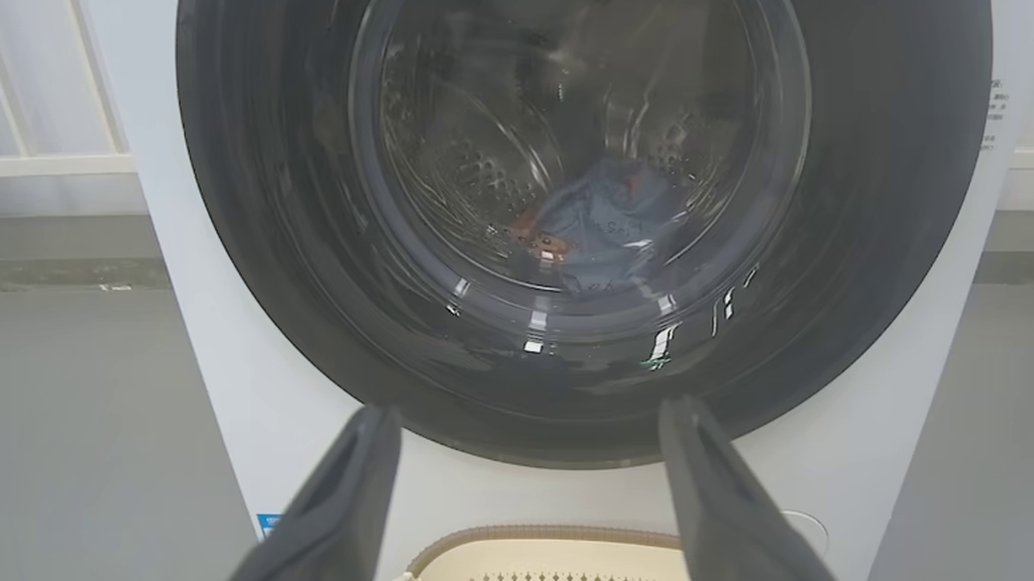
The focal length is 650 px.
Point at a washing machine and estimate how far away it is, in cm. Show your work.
Pixel: (438, 59)
Opposite edges: (151, 210), (993, 210)
Apparent size = 993 − 151 = 842 px
True size ≈ 57.9 cm
Depth = focal length × true size / apparent size = 650 × 57.9 / 842 = 44.7 cm
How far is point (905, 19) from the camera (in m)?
0.357
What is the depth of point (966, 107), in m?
0.370
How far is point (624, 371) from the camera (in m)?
0.469
